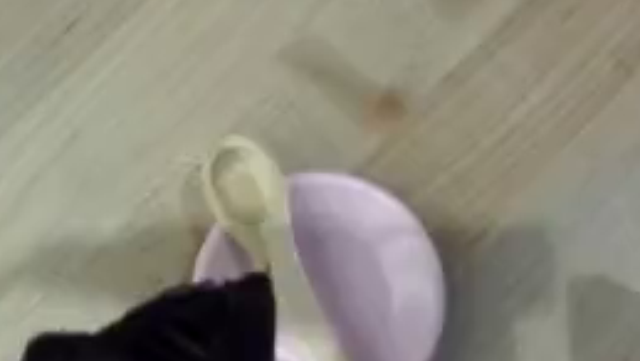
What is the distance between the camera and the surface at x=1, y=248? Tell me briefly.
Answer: Close to 28.6 cm.
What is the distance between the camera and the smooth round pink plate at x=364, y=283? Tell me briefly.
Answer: Close to 28.9 cm.
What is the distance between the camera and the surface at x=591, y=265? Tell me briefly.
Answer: Close to 30.1 cm.
